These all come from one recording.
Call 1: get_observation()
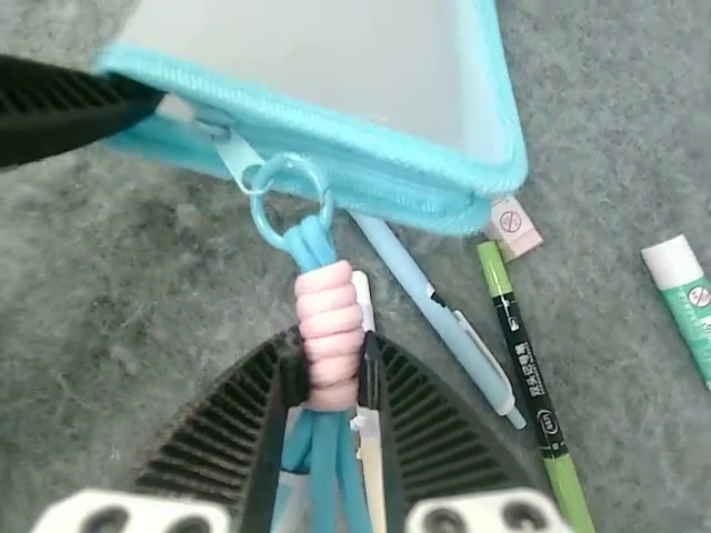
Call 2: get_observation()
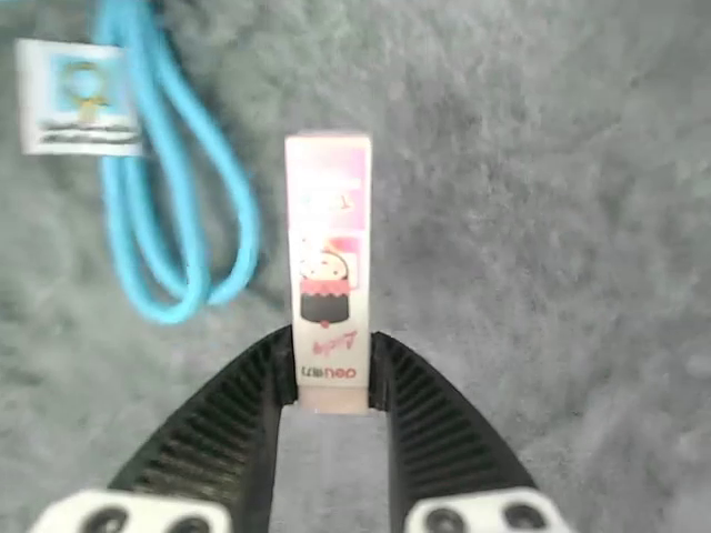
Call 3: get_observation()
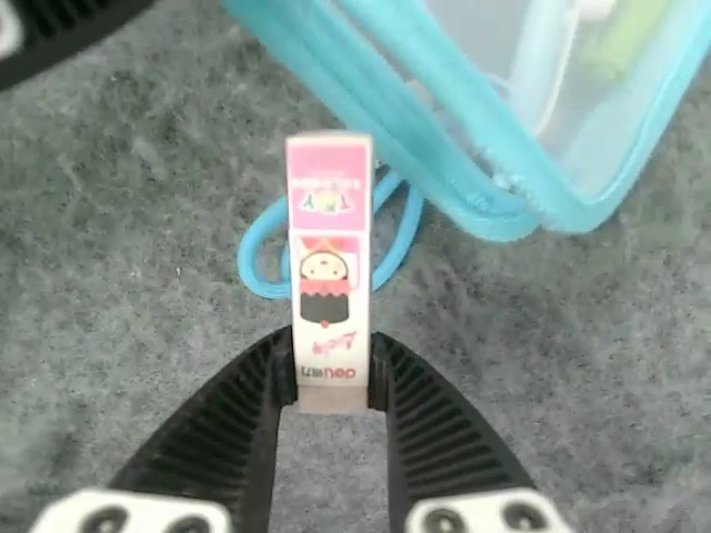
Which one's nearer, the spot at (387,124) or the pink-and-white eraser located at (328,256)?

pink-and-white eraser located at (328,256)

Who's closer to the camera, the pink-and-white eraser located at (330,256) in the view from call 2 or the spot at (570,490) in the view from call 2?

pink-and-white eraser located at (330,256) in the view from call 2

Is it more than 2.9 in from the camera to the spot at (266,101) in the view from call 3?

Yep

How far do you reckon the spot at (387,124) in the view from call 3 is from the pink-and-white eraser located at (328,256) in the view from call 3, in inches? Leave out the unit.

1.9

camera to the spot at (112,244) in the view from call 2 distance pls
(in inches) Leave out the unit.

6.3

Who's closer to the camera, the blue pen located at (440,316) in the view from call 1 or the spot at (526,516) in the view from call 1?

spot at (526,516) in the view from call 1

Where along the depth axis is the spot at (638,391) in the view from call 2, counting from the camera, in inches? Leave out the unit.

7.1

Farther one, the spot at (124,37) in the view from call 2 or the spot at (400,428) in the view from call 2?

spot at (124,37) in the view from call 2

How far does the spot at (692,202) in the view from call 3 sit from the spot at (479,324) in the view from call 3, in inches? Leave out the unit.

3.6

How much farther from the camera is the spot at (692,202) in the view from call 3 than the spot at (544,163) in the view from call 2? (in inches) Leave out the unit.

1.3

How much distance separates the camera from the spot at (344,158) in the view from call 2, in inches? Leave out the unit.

4.1

